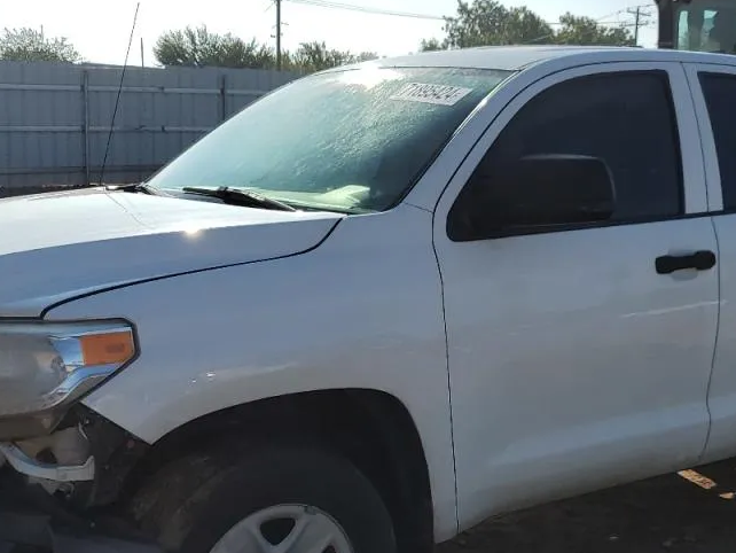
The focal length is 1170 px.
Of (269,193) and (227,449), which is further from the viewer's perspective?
(269,193)

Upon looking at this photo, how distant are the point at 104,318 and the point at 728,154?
261 cm

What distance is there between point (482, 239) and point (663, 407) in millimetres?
1065

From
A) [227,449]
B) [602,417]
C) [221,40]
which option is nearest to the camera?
[227,449]

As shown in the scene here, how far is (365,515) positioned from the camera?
11.4 feet

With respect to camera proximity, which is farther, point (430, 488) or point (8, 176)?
point (8, 176)

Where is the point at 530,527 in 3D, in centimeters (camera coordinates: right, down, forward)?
(74, 115, 527)

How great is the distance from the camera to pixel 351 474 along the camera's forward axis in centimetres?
345

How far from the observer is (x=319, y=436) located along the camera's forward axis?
11.7ft

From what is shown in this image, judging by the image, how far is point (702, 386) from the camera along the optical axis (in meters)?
4.32

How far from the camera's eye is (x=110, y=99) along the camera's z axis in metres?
24.7

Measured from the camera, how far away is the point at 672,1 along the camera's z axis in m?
13.0

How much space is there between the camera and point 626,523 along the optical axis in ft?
17.4

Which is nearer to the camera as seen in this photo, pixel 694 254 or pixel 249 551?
pixel 249 551

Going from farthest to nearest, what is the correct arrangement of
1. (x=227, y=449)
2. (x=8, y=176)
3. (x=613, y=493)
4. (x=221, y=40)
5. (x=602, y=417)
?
(x=221, y=40)
(x=8, y=176)
(x=613, y=493)
(x=602, y=417)
(x=227, y=449)

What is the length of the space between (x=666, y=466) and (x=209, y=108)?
74.0 feet

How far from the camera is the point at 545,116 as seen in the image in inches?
161

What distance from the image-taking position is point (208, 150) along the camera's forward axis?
4.78 metres

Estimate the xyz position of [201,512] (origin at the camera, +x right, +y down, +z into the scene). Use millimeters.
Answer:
(-448, 634, 3153)

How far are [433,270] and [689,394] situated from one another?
1.30 m

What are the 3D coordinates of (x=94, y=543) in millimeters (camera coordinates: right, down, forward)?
(-706, 690, 3042)

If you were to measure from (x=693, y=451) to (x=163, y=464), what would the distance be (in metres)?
2.09

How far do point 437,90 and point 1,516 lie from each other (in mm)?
2061
